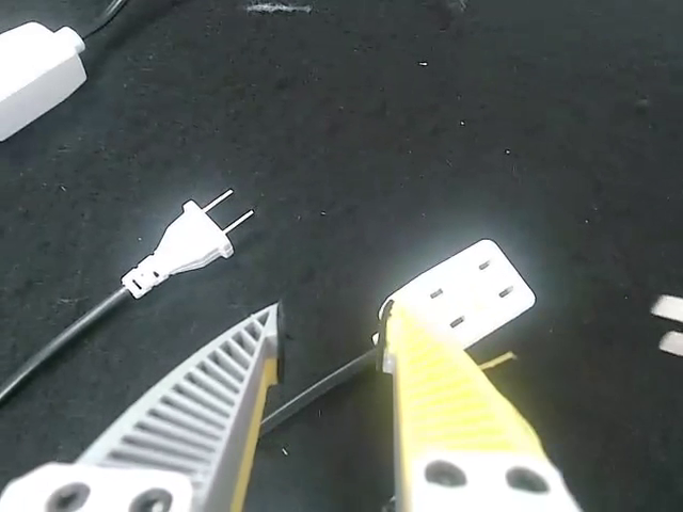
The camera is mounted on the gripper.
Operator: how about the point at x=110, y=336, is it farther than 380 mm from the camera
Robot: no
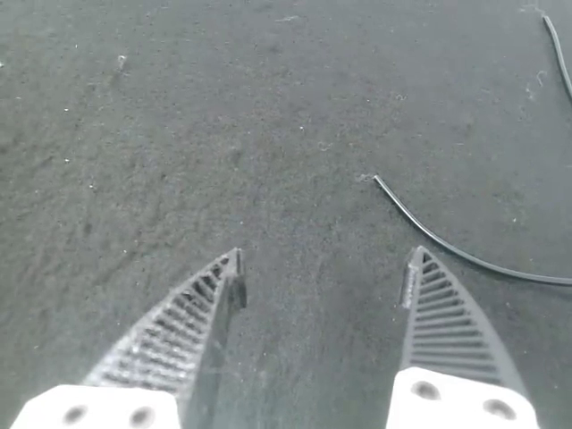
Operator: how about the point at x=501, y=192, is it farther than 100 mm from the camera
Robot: yes
